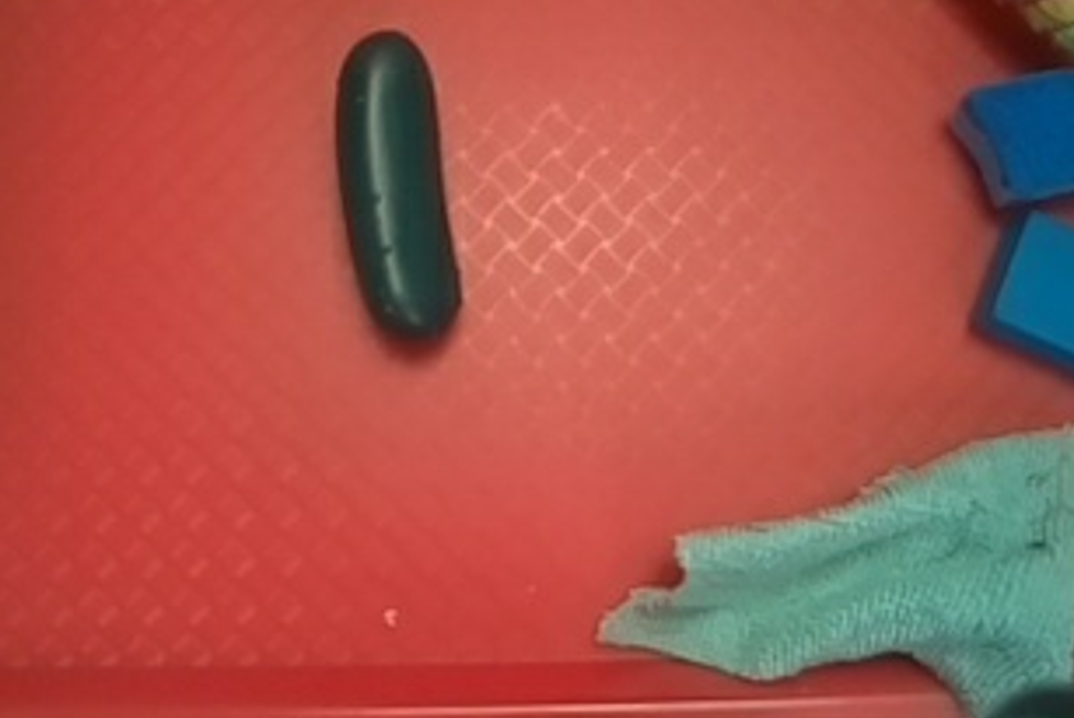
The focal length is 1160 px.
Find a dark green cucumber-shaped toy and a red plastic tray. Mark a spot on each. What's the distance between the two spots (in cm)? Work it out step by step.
Dark green cucumber-shaped toy: pixel (397, 183), depth ≈ 26.4 cm
Red plastic tray: pixel (8, 509), depth ≈ 27.9 cm
Offset in the image plane ≈ 12.3 cm
Depth offset = 27.9 − 26.4 = 1.5 cm
Total distance = √(offset in the image plane² + depth offset²) = √(12.3² + 1.5²) = 12.4 cm
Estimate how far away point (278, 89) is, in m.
0.286
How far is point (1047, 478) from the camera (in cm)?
27.4
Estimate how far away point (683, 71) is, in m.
0.287
